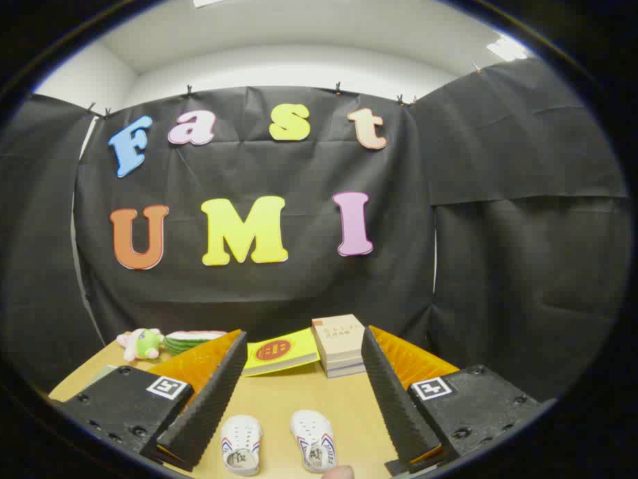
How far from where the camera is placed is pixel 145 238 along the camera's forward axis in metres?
0.825

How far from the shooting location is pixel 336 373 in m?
0.574

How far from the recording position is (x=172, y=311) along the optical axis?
814mm

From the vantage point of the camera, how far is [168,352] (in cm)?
56.3

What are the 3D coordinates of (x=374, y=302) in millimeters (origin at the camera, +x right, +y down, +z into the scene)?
(269, 345, 1030)

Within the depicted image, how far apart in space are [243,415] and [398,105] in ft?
5.881

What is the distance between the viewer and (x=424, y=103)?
39.41 inches

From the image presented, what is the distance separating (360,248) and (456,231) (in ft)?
1.671

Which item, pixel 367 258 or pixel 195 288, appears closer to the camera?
pixel 195 288

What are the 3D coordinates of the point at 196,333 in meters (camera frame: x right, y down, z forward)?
(-0.414, 0.362, 0.628)

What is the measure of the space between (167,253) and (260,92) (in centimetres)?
105.6

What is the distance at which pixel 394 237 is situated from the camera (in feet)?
3.527

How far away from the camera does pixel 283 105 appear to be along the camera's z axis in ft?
3.211

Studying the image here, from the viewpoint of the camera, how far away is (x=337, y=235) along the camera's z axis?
100.8 cm

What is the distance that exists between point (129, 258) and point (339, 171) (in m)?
1.125

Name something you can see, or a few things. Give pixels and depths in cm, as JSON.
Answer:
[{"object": "small plush toy", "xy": [141, 344], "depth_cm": 53.2}, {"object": "yellow booklet", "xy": [281, 353], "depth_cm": 62.4}, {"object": "storage box", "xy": [339, 344], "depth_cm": 62.3}, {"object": "counter", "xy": [279, 400], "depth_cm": 47.3}]

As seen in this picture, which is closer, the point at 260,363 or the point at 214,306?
the point at 260,363

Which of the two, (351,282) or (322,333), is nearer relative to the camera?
(322,333)
